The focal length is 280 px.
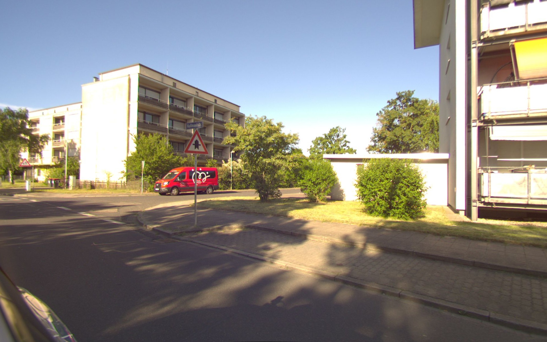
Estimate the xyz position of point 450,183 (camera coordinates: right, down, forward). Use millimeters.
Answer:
(8734, 634, 13663)

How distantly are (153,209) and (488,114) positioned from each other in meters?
14.4

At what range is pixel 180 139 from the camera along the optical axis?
36563 millimetres

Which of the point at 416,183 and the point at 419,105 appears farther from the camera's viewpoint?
the point at 419,105

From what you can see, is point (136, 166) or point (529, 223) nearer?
point (529, 223)

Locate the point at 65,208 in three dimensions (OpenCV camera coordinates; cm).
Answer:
(-990, 183, 1382)

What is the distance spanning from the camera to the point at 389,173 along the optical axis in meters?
9.69

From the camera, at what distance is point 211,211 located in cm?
1216

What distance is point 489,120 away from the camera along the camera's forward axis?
980 centimetres

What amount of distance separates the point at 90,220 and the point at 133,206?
5.60 metres

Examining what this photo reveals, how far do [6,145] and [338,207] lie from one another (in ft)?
140

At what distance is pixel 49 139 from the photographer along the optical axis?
1633 inches

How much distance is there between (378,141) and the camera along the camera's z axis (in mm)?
43132

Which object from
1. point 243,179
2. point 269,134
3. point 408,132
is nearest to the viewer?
point 269,134

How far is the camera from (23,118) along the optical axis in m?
40.8

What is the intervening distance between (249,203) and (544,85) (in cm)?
1209

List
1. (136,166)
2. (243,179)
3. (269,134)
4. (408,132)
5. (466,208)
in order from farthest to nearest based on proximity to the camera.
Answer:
(408,132)
(243,179)
(136,166)
(269,134)
(466,208)

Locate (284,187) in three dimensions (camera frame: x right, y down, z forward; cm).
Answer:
(80, 90, 1530)

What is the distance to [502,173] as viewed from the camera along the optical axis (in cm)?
931

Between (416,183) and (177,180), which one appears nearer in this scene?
(416,183)

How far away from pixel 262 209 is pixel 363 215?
3.91m

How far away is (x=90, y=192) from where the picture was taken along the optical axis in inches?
961

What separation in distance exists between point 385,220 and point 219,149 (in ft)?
123
